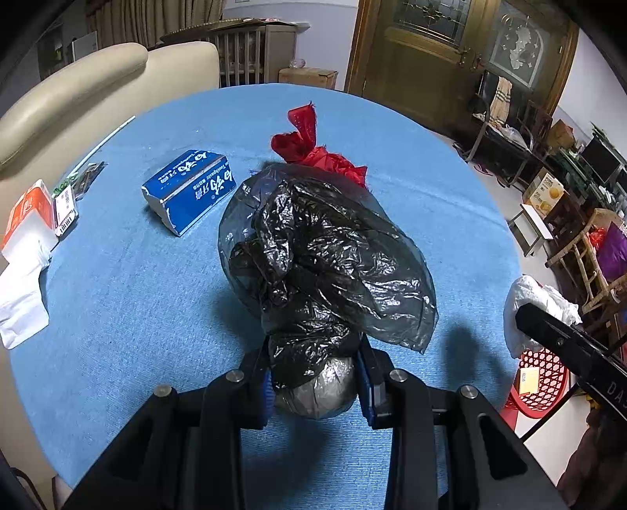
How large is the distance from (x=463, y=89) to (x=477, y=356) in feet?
8.74

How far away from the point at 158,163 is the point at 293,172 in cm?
30.0

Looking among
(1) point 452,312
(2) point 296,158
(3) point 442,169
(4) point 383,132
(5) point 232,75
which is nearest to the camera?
(1) point 452,312

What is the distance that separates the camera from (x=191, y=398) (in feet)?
0.21

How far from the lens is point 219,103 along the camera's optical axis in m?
0.42

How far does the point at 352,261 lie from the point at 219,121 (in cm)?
42.3

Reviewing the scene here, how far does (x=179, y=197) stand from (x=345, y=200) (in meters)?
0.17

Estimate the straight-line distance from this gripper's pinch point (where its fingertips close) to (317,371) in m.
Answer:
0.05

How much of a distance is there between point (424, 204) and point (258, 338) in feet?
0.80

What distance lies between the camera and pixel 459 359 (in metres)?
0.17

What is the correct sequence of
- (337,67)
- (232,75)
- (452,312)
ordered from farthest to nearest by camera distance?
(337,67) → (232,75) → (452,312)

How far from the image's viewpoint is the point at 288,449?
12.3cm

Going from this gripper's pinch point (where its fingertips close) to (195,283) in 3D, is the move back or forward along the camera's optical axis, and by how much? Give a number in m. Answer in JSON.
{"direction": "forward", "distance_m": 0.051}

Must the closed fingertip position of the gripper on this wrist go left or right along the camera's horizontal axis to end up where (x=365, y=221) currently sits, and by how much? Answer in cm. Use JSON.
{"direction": "right", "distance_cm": 2.2}

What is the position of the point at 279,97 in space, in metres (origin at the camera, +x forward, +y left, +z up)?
(0.448, 0.077, 0.396)

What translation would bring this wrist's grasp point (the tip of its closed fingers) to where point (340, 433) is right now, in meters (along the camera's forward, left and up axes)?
(0.001, -0.019, -0.073)

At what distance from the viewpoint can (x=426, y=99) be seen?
1.78 m

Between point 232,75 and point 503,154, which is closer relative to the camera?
point 232,75

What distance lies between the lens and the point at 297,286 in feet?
0.29

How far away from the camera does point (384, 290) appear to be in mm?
87

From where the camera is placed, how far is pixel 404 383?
0.07m

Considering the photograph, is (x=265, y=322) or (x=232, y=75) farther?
(x=232, y=75)

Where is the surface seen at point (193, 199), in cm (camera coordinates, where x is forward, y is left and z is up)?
(20.5, 11.5, 6.7)

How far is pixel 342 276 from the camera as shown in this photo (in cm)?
8.5

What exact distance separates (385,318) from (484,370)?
6.35 inches

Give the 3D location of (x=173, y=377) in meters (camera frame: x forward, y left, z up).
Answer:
(0.138, 0.099, -0.077)

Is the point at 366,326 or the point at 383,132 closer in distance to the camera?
the point at 366,326
